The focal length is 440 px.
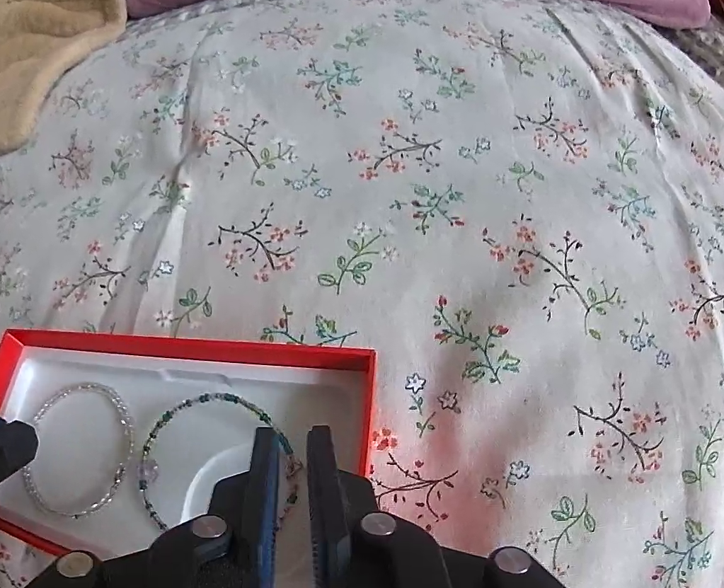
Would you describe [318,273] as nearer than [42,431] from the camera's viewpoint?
No

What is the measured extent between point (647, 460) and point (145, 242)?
306 millimetres

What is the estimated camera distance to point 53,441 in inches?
5.95

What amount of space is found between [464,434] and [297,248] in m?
0.132

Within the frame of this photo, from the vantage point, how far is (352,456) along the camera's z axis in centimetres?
14.2

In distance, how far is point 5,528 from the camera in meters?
0.111

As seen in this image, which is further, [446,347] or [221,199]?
[221,199]

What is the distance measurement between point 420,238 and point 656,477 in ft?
0.576

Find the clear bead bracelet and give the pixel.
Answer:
(127, 419)

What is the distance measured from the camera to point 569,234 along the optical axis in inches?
9.00

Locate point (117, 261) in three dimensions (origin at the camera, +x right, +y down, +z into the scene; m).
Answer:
(-0.153, -0.023, 0.244)

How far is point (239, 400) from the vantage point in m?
0.156

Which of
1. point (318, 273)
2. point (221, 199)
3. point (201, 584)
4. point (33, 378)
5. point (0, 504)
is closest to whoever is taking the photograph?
point (201, 584)

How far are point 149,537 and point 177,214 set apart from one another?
0.196 metres

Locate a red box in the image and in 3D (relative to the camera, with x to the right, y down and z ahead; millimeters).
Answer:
(180, 348), at (-71, 21, 159)

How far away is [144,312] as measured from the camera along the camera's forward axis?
0.224 m

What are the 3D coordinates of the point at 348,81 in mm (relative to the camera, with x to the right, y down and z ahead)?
(-5, -154, 288)

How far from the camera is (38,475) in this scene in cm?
14.1

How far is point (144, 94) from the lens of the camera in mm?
309

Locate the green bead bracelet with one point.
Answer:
(194,405)
